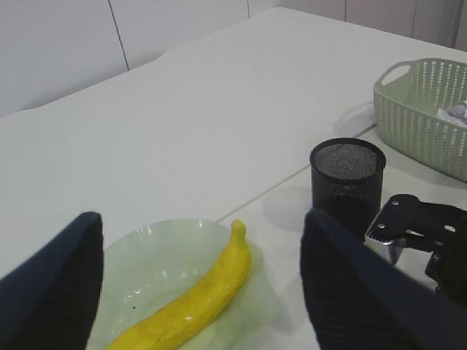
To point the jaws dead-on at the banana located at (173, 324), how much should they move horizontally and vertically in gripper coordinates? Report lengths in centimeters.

left: 2.5, down: 26.7

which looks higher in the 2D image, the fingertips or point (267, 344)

the fingertips

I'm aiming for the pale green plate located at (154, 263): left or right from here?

left

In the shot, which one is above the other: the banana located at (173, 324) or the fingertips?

the fingertips

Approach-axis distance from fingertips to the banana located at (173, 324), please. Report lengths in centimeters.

23.0

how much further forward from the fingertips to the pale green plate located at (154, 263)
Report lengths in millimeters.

319

